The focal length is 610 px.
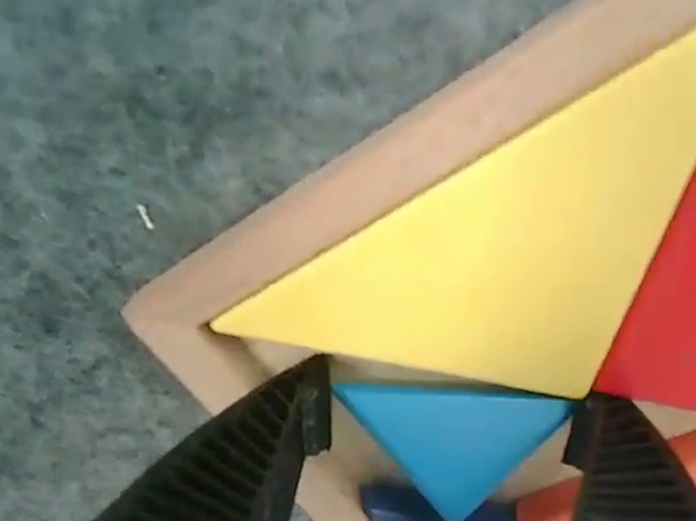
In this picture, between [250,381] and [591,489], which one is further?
[250,381]

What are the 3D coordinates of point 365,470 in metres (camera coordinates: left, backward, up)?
(-0.004, -0.135, -0.047)

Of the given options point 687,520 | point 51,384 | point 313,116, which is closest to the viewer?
point 687,520

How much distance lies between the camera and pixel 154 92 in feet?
0.329

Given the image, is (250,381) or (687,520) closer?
(687,520)

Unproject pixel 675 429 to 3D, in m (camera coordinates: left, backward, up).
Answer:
(-0.068, -0.126, -0.035)

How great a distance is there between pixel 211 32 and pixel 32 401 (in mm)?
86

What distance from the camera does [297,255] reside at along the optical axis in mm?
104

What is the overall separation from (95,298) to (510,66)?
8.6 cm

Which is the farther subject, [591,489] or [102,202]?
[102,202]

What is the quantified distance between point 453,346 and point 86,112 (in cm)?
7.5

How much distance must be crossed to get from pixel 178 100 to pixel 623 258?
0.079m

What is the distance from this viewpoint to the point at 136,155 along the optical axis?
10.5 centimetres

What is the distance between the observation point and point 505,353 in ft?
0.365

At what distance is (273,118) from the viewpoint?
0.102 m

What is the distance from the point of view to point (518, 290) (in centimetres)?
10.6

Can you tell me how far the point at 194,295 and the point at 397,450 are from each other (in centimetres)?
5.2

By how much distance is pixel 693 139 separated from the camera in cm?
9.3

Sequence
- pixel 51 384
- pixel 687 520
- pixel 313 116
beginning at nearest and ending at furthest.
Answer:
pixel 687 520 → pixel 313 116 → pixel 51 384

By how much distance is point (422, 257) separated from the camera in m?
0.103

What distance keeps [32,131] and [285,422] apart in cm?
6.5

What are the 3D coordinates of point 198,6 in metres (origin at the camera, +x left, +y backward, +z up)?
(0.023, -0.095, 0.039)

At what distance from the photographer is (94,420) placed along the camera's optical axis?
0.131 m
